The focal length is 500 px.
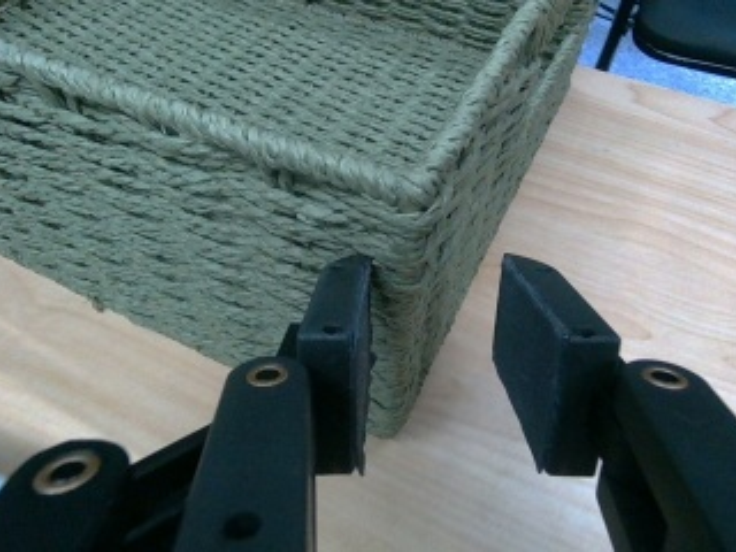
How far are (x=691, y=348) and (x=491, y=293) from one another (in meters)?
0.083

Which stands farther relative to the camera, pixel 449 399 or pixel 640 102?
pixel 640 102

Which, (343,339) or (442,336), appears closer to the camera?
(343,339)

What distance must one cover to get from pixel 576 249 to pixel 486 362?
76 mm

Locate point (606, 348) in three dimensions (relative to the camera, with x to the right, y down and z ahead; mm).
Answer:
(36, 11, 74)

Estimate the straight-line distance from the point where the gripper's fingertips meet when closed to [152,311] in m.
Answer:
0.126

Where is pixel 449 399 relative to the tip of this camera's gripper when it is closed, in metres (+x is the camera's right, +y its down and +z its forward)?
(0.018, 0.040, 0.076)

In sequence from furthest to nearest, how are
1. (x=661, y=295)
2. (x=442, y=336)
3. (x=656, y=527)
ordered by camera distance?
(x=661, y=295) → (x=442, y=336) → (x=656, y=527)

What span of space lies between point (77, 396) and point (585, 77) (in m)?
0.328

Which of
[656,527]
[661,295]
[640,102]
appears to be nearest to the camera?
[656,527]

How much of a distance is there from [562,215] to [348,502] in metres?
0.166

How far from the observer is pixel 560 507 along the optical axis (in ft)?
0.540

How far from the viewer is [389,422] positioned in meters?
0.166

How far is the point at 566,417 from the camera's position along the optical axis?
0.255 feet

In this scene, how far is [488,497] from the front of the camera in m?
0.167

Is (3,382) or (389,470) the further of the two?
(3,382)

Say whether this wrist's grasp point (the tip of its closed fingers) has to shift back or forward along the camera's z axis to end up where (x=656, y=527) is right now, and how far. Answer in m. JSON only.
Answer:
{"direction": "back", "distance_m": 0.050}

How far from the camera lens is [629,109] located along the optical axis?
29.5 cm

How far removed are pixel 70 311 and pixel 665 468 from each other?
22.5cm

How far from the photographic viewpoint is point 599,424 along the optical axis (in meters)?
0.077

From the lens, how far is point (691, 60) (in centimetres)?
69.7

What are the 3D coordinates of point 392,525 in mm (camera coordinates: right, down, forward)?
(8, 82, 163)

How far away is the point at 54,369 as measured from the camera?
0.650ft

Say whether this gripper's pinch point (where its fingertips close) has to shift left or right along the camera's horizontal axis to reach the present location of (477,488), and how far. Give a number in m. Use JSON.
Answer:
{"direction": "right", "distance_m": 0.024}

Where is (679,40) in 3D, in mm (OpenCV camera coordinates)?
(444, -336, 691)

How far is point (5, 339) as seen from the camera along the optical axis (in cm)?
20.7

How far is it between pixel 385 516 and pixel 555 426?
0.344 feet
